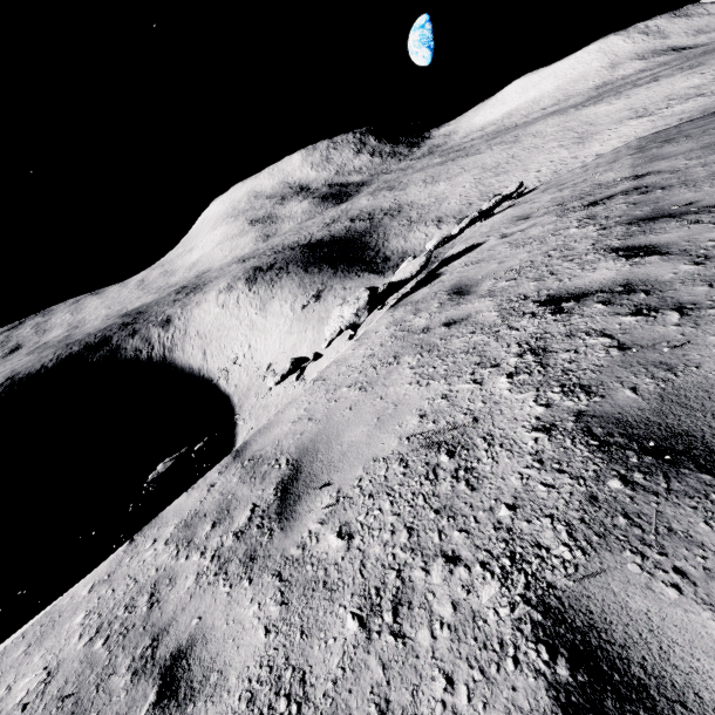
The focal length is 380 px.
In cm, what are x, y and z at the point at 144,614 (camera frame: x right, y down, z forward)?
(-146, 176, 260)

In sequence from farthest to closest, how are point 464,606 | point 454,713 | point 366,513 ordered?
point 366,513 > point 464,606 > point 454,713

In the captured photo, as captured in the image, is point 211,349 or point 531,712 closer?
point 531,712

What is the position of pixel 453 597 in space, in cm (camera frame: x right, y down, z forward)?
(41, 103, 163)

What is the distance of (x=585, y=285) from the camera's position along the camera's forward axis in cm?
371

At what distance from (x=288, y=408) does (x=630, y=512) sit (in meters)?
4.01

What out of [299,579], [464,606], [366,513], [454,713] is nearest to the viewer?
[454,713]

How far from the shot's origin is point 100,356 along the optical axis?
2807 inches

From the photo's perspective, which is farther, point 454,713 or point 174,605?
point 174,605

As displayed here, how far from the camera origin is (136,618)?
260 cm

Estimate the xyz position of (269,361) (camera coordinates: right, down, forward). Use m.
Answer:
(-13.94, 0.60, 58.92)

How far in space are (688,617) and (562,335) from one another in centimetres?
220

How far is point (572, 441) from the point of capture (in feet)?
6.71

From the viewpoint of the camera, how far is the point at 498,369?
10.3 feet

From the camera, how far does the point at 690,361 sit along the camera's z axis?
222 cm

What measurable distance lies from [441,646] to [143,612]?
7.34ft

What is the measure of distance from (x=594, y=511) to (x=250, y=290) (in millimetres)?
73769

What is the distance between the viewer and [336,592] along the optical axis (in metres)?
1.96

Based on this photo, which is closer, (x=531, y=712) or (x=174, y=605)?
(x=531, y=712)

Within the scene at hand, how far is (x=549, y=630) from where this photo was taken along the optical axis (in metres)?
1.35

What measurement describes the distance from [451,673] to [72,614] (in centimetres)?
317

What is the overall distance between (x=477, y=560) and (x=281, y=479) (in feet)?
6.70

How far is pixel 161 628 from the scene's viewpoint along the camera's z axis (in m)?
2.40
